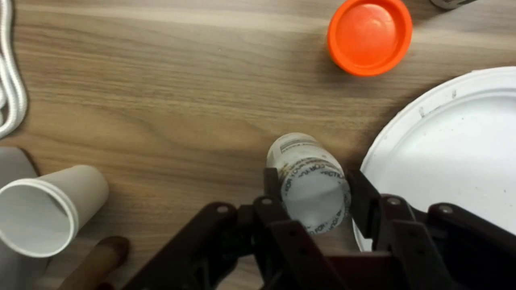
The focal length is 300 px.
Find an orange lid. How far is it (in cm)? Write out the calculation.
Pixel: (369, 29)
Edge pixels: (327, 38), (410, 38)
Span in pixels = 410 - 327 = 83 px
Actual span ≈ 5.1 cm
Depth = focal length × actual span / span in pixels = 300 × 5.1 / 83 = 18.4 cm
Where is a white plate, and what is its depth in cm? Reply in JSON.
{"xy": [440, 159], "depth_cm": 25.3}
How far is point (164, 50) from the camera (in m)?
0.24
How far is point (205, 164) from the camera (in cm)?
26.7
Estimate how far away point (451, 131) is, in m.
0.25
